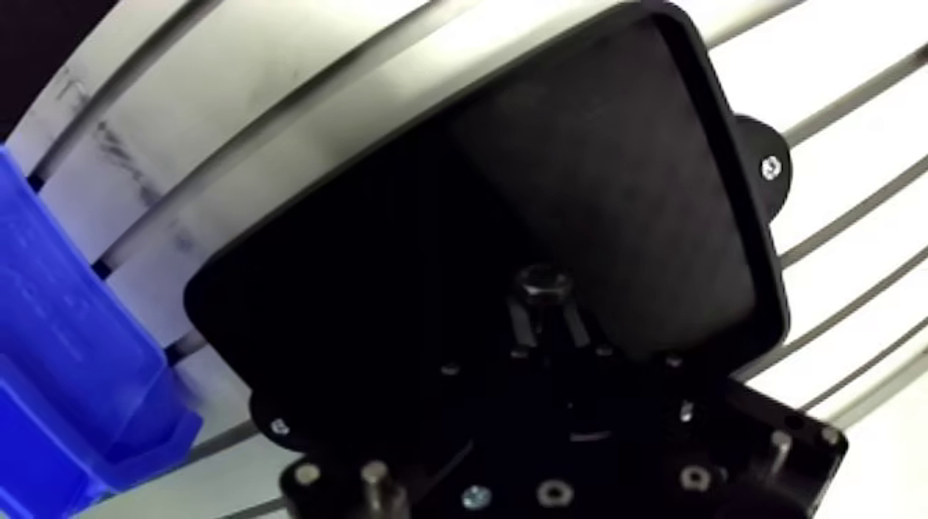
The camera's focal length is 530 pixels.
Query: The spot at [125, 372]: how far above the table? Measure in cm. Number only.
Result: 2.7
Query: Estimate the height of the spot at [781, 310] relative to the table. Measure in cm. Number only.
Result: 1.9
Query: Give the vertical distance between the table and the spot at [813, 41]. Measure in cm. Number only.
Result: 0.0
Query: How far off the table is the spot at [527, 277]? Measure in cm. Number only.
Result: 2.1
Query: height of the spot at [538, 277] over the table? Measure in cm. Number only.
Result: 2.2
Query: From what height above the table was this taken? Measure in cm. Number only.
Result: 17.2
